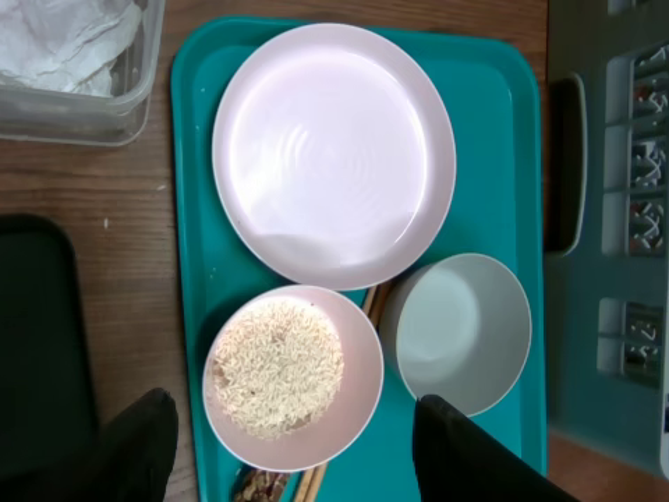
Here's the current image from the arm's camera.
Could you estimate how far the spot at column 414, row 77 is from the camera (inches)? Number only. 13
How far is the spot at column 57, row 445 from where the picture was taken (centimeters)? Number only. 27
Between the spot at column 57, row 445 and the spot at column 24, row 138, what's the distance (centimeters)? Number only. 19
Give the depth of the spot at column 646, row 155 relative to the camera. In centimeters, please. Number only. 36
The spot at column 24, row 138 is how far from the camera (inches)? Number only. 10
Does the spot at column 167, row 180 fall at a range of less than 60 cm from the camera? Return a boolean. True
